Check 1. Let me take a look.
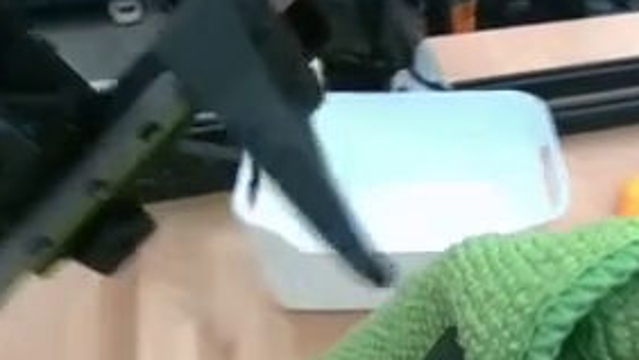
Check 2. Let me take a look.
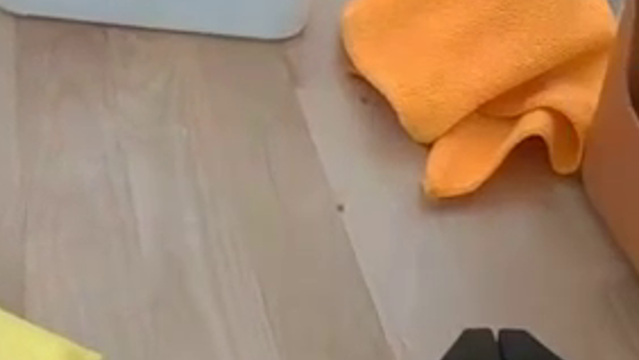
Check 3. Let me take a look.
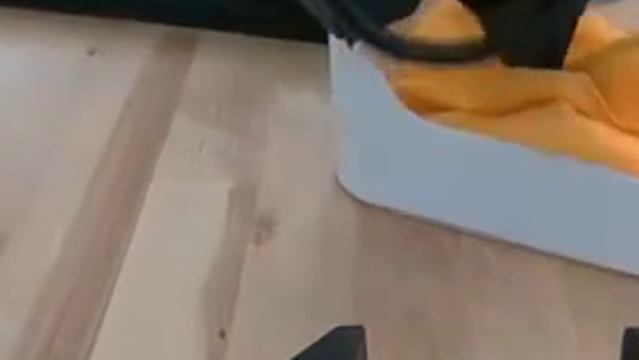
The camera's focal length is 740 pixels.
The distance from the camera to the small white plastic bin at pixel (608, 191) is 28.3 centimetres.
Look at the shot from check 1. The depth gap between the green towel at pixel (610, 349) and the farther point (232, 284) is 41.5 centimetres.
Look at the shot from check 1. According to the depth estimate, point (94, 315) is 48.6 centimetres from the camera.
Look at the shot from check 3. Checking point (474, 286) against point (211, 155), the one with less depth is point (474, 286).
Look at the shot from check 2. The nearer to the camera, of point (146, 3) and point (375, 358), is point (375, 358).
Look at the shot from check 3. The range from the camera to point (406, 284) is 30.5 centimetres.
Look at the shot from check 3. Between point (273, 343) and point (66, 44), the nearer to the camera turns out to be point (273, 343).
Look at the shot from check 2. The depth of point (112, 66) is 42.1 centimetres.
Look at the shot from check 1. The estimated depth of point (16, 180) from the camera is 19.0 centimetres.
